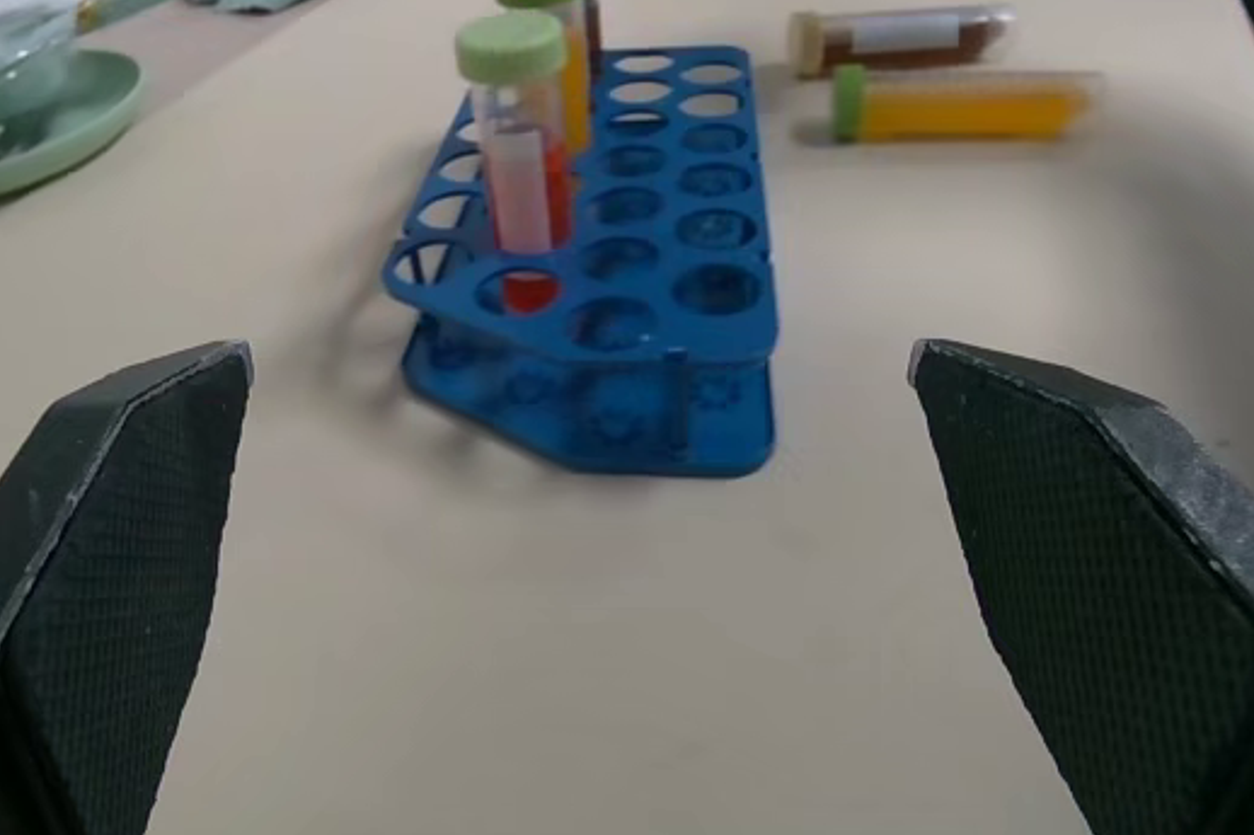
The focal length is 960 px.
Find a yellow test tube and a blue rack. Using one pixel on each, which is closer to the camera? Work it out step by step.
Yellow test tube: at (942, 105), depth ~ 43.2 cm
Blue rack: at (630, 335), depth ~ 28.9 cm
Compare the depths: 28.9 < 43.2
Closer to the camera: blue rack
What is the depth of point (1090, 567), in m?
0.070
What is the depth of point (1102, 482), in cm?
6.9
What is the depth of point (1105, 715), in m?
0.068
